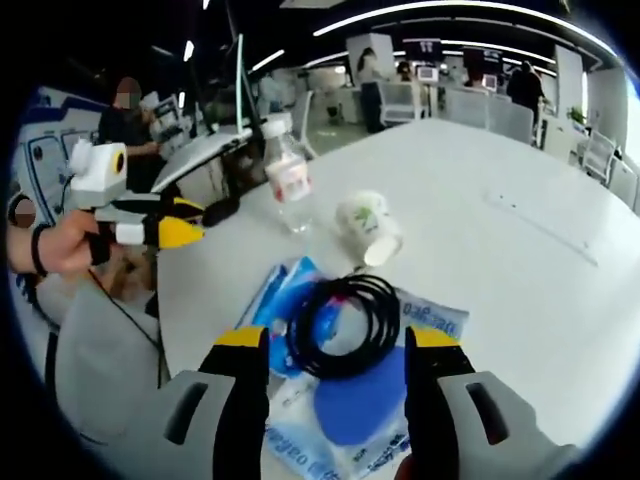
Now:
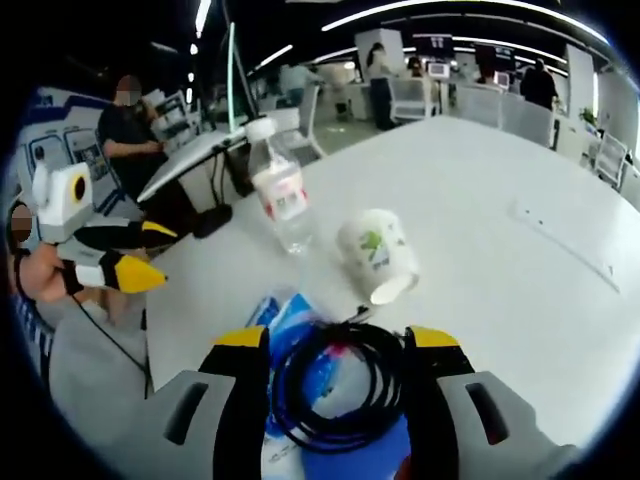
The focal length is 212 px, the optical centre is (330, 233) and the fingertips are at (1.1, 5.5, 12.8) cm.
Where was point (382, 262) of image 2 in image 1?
[372, 228]
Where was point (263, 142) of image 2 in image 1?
[275, 139]
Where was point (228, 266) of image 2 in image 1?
[239, 246]
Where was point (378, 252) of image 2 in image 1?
[369, 221]
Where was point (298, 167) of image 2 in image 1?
[303, 159]
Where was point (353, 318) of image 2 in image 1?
[351, 274]
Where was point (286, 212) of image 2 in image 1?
[294, 194]
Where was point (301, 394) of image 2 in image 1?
[311, 336]
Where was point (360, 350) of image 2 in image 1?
[359, 299]
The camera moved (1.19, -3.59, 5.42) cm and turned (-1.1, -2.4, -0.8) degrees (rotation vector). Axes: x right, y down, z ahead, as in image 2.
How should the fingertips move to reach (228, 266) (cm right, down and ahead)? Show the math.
Match in image 1: (239, 246)
Lens distortion: too large to triangulate
Depth: about 29.5 cm
Right of the camera: about -15.6 cm
Down from the camera: about 5.0 cm
Offset = (right, down, depth) - fingertips = (-15.6, 5.0, 29.5) - (1.1, 5.5, 12.8) = (-16.7, -0.5, 16.7) cm
Between the fingers? no
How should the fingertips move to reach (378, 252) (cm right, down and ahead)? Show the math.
Match in image 1: (369, 221)
Lens distortion: small
Corrected for the turn = (369, 221) rotated by (1.1, 2.4, 0.8) degrees = (379, 217)
Parallax in y = 217 - 252 = -35 px
Pixels from centre = 217 - 233 = -16 px
Depth = (focal length * move down - pixels from centre * move ahead) / parallax = (212 * (-3.59) - (-16) * 5.42) / (-35) = (-761.08 - (-86.72)) / (-35) = -674.36 / (-35) = 19.3 cm
Right of the camera = (x - centre x) * depth / focal length = (378 - 330) * 19.3 / 212 = 4.4 cm
Down from the camera = (y - centre y) * depth / focal length = (252 - 233) * 19.3 / 212 = 1.7 cm
Offset = (right, down, depth) - fingertips = (4.4, 1.7, 19.3) - (1.1, 5.5, 12.8) = (3.3, -3.8, 6.5) cm
Between the fingers? no
